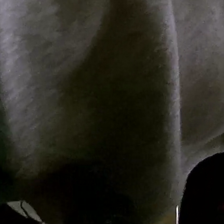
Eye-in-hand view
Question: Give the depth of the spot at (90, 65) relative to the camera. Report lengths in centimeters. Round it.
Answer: 10 centimeters

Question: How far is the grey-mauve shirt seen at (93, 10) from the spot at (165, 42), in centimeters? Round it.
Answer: 3 centimeters

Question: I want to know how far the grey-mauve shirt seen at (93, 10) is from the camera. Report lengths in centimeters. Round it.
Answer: 9 centimeters

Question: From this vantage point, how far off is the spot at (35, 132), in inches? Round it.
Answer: 4 inches

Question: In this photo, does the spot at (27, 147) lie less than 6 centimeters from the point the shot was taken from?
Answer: No

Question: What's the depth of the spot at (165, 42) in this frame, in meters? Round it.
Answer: 0.10 meters

